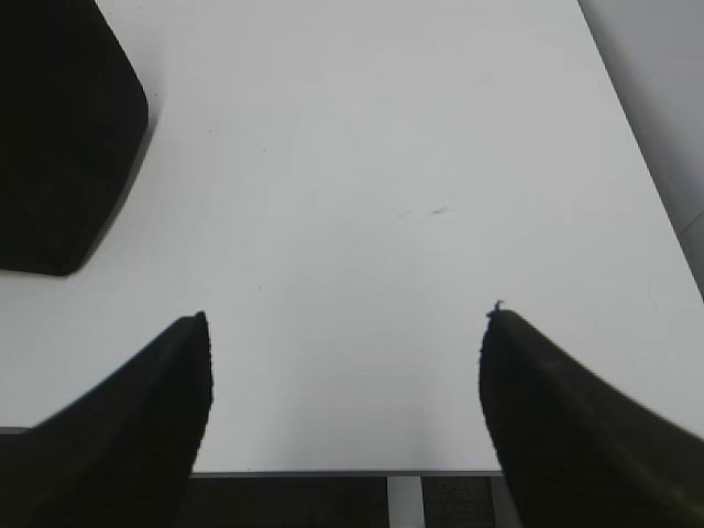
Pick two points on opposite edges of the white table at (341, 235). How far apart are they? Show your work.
Actual size: about 39.4 cm
Opposite edges: (108, 235), (674, 235)
Size in the image = 674 - 108 = 566 px
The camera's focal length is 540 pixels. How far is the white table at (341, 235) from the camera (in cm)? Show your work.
Depth = focal length * actual size / size in the image = 540 * 39.4 / 566 = 37.6 cm
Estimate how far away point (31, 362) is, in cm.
31.5
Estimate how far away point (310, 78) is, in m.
0.452
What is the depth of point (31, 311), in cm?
33.1
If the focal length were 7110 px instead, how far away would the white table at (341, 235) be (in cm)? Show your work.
Depth = focal length * actual size / size in the image = 7110 * 39.4 / 566 = 494.9 cm
